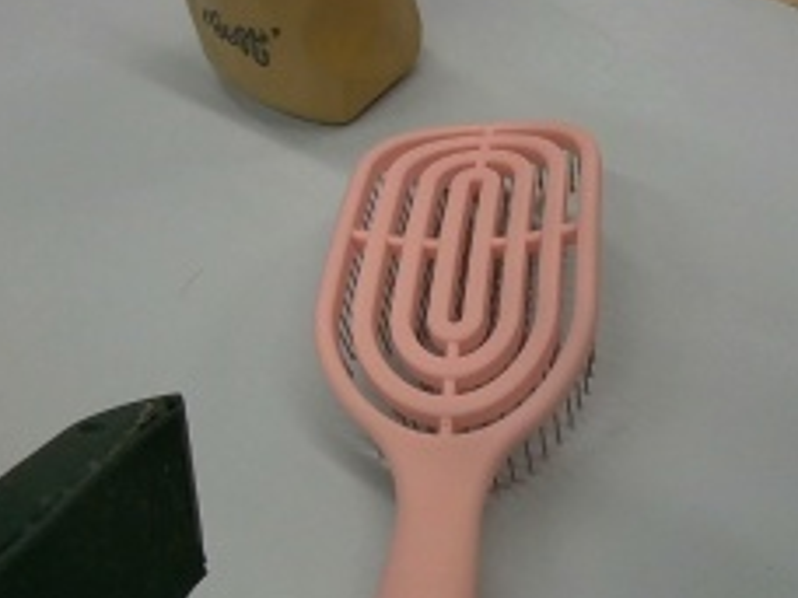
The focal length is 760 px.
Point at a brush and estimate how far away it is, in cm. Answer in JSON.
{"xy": [467, 302], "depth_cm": 19.6}
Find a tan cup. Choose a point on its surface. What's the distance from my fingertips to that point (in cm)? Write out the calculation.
Where the fingertips would meet: at (555, 414), depth ~ 11.2 cm
Tan cup: at (302, 29), depth ~ 24.7 cm
Forward = object depth - fingertip depth = 24.7 - 11.2 = 13.5 cm
Right of the fingertips ~ -7.2 cm
Down from the fingertips ~ -11.7 cm
Total distance = sqrt(forward**2 + right**2 + down**2) = sqrt(13.5**2 + (-7.2)**2 + (-11.7)**2) = 19.3 cm
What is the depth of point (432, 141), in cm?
23.5
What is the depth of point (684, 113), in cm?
28.3
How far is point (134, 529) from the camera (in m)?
0.08
